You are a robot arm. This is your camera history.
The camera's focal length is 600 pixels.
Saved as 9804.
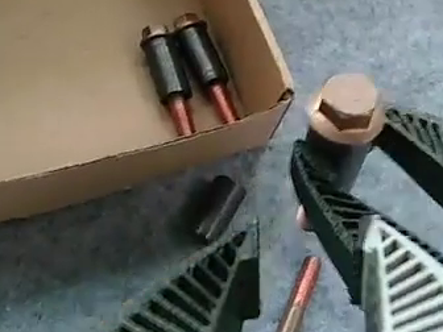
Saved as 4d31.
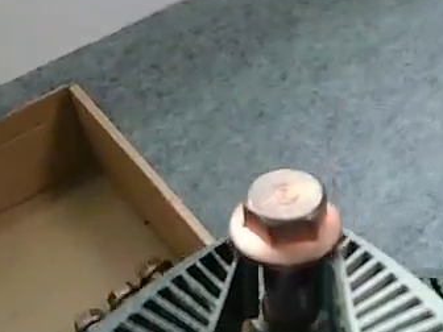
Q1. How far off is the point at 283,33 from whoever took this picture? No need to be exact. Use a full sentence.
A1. Measured from the camera, the point at 283,33 is 486 mm away.

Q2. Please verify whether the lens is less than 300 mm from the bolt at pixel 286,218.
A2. yes

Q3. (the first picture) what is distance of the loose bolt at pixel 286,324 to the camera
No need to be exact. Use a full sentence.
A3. The estimated depth of the loose bolt at pixel 286,324 from the camera is 289 mm.

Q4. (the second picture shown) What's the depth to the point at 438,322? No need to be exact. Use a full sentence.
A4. The picture puts the point at 438,322 at a depth of 88 mm.

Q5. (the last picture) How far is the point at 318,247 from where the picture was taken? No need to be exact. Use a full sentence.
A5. Looking through the camera, the point at 318,247 is about 115 mm away.

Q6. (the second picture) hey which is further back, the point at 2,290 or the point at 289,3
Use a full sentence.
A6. Of the point at 2,290 and the point at 289,3, the more remote from the camera is the point at 289,3.

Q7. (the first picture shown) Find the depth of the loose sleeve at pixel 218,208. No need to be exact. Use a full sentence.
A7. The loose sleeve at pixel 218,208 lies at roughly 294 mm from the camera.

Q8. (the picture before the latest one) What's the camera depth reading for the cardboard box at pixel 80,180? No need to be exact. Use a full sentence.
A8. The distance from the camera to the cardboard box at pixel 80,180 is 261 mm.

